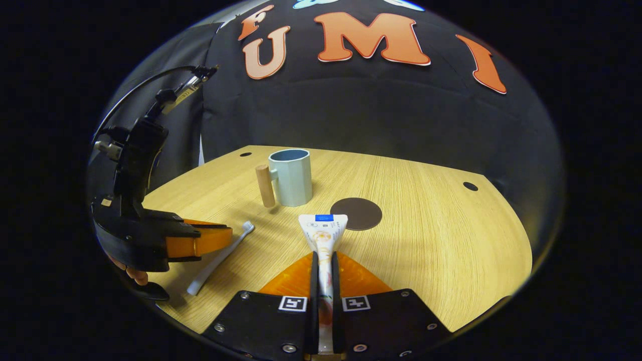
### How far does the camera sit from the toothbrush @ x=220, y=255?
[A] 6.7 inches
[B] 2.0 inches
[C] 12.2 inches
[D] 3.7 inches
A

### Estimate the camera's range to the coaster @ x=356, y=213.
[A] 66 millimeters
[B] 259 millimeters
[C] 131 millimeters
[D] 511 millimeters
B

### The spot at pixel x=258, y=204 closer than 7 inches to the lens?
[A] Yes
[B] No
B

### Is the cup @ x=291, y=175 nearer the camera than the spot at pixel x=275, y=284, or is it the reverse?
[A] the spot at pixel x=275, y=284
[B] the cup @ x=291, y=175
A

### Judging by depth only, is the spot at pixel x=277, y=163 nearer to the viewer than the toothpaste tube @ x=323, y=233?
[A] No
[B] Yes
A

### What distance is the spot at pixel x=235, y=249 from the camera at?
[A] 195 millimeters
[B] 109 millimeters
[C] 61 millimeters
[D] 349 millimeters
A

